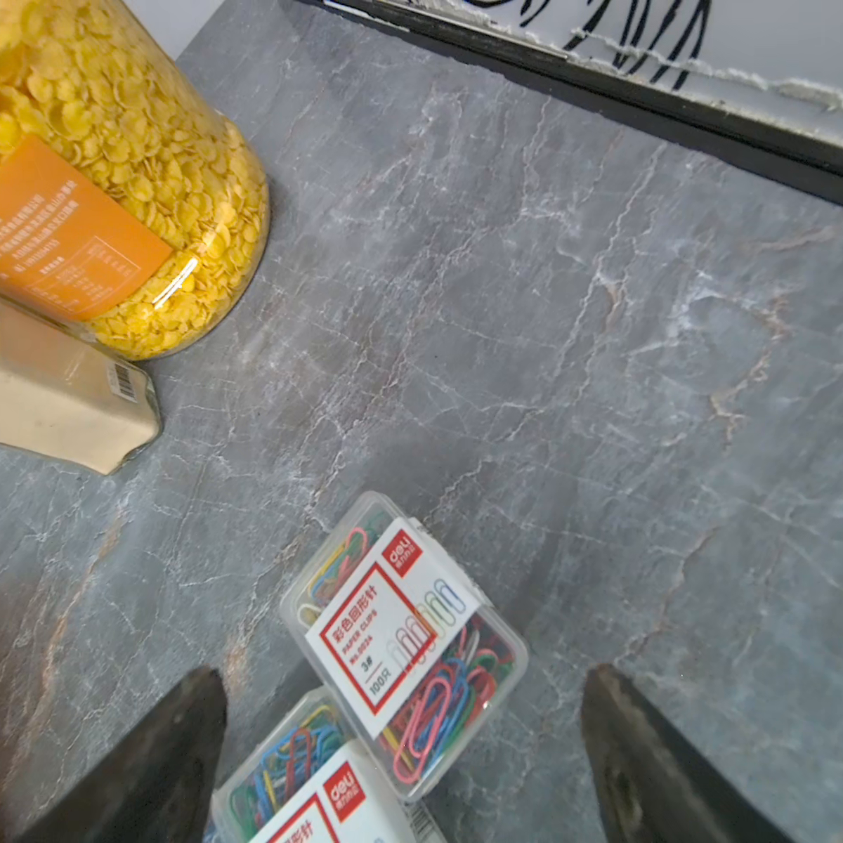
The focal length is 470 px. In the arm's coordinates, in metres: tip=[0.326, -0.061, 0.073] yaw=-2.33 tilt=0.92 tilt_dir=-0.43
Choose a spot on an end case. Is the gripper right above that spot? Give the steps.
End case: pixel (402, 641)
Going straight down, the gripper lands at: (464, 674)
Offset right in the picture ~ -0.018 m
Offset up in the picture ~ 0.007 m
Picture right, in the arm's axes = (cos(yaw), sin(yaw)) = (cos(-2.33), sin(-2.33)) = (-0.688, -0.725)
Picture up, in the arm's axes = (-sin(yaw), cos(yaw)) = (0.725, -0.688)
Move = offset right * picture right + offset up * picture up = -0.018 * (-0.688, -0.725) + 0.007 * (0.725, -0.688) = (0.017, 0.008) m
Target = tip + move = (0.326, -0.061) + (0.017, 0.008) = (0.343, -0.053) m
Length of the move = sqrt(0.017**2 + 0.008**2) = 0.019 m
Lined up (within 0.02 m)? 0.019 < 0.02, so yes
